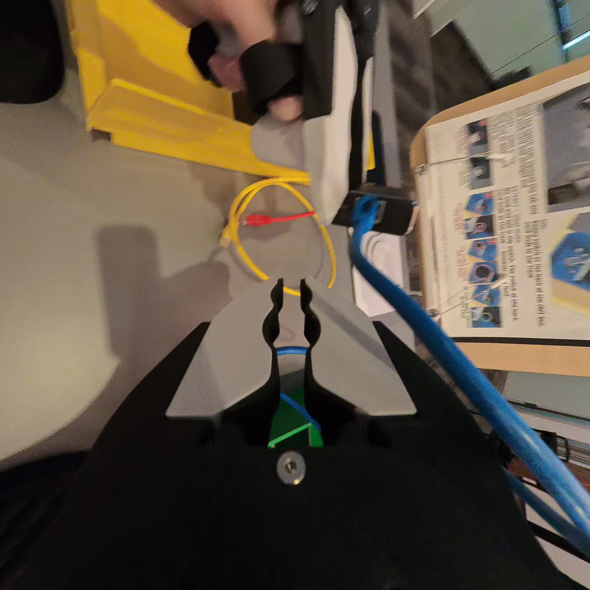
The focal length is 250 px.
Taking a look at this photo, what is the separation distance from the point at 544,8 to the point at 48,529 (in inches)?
208.06

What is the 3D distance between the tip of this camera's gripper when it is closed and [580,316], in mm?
344

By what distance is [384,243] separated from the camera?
49.3 cm

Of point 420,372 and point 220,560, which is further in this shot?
point 420,372

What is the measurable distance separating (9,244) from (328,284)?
0.353 metres

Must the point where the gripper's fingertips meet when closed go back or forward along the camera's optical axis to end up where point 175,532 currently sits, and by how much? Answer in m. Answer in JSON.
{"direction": "back", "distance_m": 0.103}

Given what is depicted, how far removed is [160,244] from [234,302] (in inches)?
7.87

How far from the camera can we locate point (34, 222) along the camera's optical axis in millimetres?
204

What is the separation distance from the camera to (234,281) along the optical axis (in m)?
0.310

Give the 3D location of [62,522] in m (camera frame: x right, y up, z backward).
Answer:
(-0.044, -0.043, -0.047)

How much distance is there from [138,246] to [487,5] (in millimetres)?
4579

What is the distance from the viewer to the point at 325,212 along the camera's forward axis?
0.476ft

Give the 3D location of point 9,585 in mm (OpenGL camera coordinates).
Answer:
(-203, -206, -176)

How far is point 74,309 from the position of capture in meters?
0.217

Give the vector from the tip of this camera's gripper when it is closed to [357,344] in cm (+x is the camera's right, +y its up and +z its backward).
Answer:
(2.3, -2.4, 5.9)

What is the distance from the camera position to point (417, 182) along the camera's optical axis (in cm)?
32.9

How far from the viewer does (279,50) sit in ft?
0.368

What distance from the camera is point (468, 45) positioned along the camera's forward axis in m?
3.269

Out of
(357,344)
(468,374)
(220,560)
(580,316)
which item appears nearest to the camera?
(220,560)

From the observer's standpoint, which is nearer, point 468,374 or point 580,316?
point 468,374

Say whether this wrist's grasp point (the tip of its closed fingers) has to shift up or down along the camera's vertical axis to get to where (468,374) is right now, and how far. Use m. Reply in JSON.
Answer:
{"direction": "down", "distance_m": 0.027}

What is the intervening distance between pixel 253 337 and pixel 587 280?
1.246 ft

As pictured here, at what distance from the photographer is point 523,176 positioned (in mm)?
289

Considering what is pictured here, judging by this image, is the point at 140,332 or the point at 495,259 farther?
the point at 495,259

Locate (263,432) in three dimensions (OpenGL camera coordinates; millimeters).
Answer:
(-30, -130, -233)

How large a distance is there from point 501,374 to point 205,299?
4.540 metres

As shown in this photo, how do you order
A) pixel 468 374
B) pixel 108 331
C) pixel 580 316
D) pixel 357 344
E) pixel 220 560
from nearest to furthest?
1. pixel 220 560
2. pixel 468 374
3. pixel 357 344
4. pixel 108 331
5. pixel 580 316
